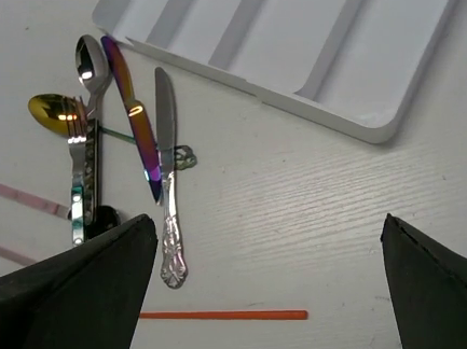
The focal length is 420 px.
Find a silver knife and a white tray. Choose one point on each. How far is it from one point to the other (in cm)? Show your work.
Silver knife: at (174, 269), depth ≈ 40.2 cm
White tray: at (311, 12), depth ≈ 42.5 cm
Gap across the image ≈ 28.7 cm
Depth gap = 42.5 − 40.2 = 2.3 cm
Distance = √(gap across the image² + depth gap²) = √(28.7² + 2.3²) = 28.8 cm
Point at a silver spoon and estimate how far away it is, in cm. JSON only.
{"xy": [90, 59], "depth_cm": 46.3}
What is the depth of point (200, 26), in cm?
45.7
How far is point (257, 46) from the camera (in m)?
0.43
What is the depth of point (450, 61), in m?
0.38
